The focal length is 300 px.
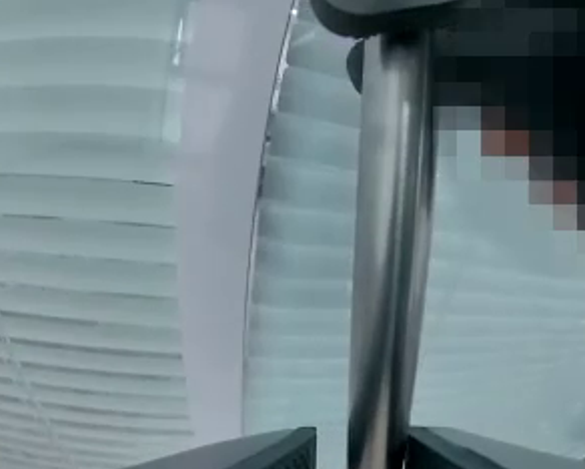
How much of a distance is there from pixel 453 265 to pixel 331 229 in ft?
0.334

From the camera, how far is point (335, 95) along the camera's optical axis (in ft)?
0.510

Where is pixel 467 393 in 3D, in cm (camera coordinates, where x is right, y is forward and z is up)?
(18.5, 26.0, -17.1)

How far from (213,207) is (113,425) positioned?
227mm

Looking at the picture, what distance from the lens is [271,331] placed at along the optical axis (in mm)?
206

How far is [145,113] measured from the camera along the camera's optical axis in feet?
0.453

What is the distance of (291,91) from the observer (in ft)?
0.505

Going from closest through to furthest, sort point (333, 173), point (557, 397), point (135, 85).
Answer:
point (135, 85) → point (333, 173) → point (557, 397)

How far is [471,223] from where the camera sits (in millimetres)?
193

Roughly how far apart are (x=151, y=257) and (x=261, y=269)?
6.4 cm

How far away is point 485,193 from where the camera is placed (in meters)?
0.185

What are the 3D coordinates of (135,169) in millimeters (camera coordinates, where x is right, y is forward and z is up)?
(-79, 150, 33)

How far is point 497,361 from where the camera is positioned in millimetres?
248

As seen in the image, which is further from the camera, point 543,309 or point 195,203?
point 543,309

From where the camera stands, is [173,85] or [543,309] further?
[543,309]

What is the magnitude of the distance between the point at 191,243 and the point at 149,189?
0.044 meters

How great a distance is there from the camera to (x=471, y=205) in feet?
0.615

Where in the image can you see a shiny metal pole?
(383, 269)
